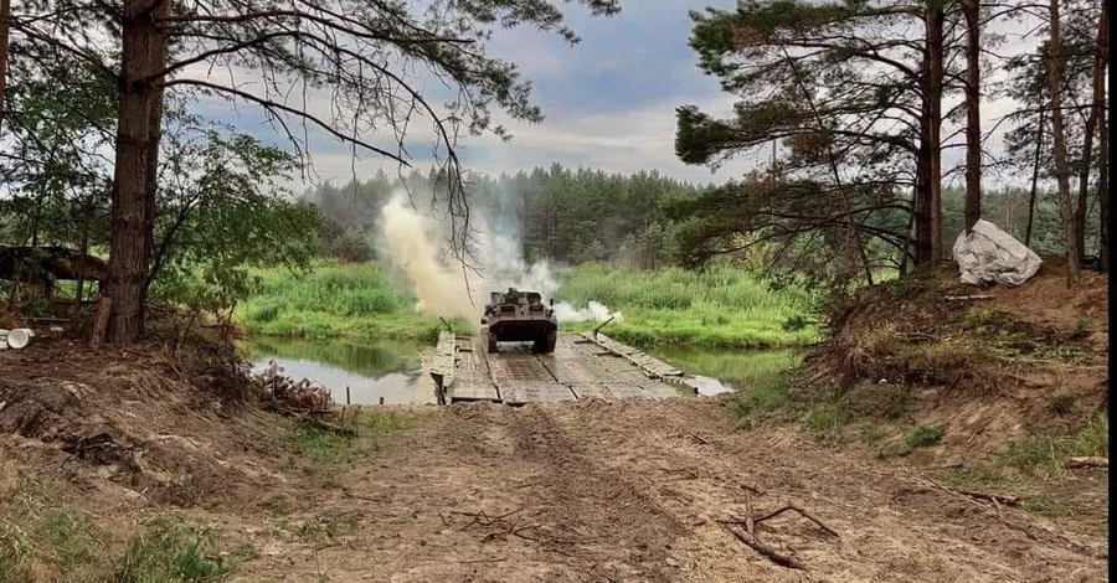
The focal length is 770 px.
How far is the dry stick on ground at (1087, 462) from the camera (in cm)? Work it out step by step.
Edges: (1066, 461), (1108, 461)
Physical size ≈ 30.3 cm
Apparent size = 1108 - 1066 = 42 px
Distance = focal length · physical size / apparent size = 770 · 30.3 / 42 = 555.5 cm
